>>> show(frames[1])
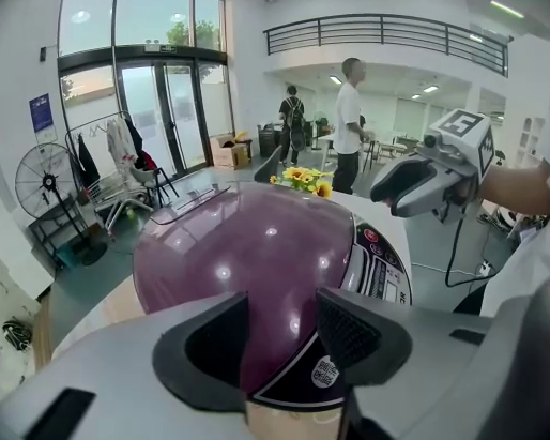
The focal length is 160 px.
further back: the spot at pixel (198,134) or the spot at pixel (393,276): The spot at pixel (198,134)
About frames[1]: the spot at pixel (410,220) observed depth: 1.69 meters
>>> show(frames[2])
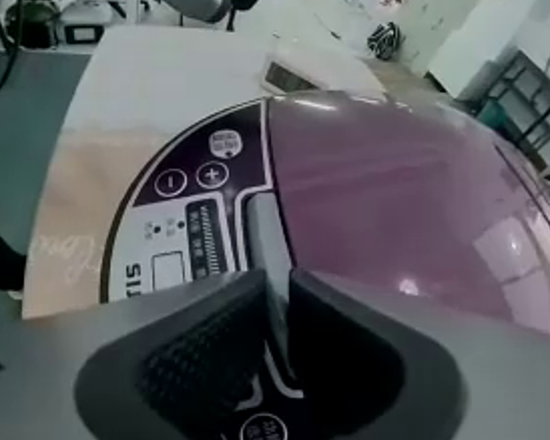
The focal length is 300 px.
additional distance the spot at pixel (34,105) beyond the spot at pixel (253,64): 0.64 meters
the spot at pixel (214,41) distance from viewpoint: 0.56 meters
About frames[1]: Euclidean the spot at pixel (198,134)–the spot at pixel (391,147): 4.80 meters
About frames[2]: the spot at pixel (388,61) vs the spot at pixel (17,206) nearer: The spot at pixel (17,206)
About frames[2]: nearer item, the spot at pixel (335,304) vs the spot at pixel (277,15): The spot at pixel (335,304)
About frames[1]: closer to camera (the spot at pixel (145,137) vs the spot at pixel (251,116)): The spot at pixel (145,137)
